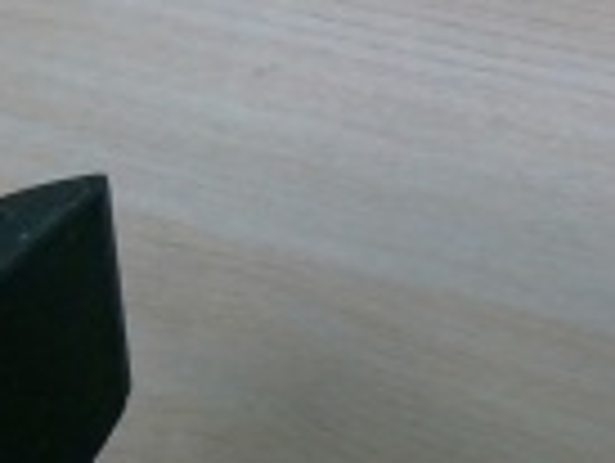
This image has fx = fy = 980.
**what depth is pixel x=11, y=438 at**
7.6 cm.

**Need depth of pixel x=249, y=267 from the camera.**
12.5 cm.

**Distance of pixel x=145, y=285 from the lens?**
12.7 cm.

